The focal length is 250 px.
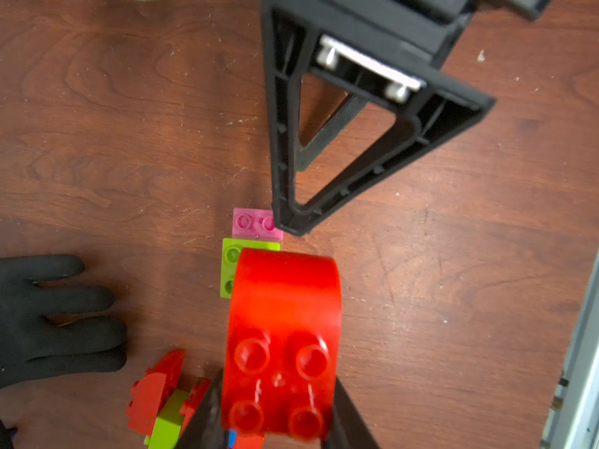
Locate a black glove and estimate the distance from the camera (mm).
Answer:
(0,330), 170 mm

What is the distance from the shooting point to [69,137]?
192 mm

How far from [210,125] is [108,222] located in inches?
4.50

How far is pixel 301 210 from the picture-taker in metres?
0.12

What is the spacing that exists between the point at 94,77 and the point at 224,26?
0.11 m

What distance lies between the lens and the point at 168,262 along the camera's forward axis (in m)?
0.20

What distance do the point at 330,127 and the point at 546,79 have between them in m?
0.15

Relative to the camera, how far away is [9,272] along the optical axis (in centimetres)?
17.8

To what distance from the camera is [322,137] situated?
167 mm

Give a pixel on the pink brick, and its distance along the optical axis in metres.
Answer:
(257, 223), 0.158 metres

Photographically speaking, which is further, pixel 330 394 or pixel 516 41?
pixel 516 41

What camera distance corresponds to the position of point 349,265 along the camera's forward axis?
7.78 inches

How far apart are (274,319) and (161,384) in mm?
160

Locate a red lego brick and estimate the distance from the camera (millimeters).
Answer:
(281, 341), 70 millimeters

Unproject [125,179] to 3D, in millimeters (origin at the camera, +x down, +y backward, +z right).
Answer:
(-34, -194, -143)

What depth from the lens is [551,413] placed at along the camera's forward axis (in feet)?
0.67

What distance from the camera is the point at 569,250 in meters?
0.20

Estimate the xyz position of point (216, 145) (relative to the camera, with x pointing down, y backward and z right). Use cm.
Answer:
(-5.7, -19.2, -6.5)

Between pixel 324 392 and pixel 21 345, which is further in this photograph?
pixel 21 345
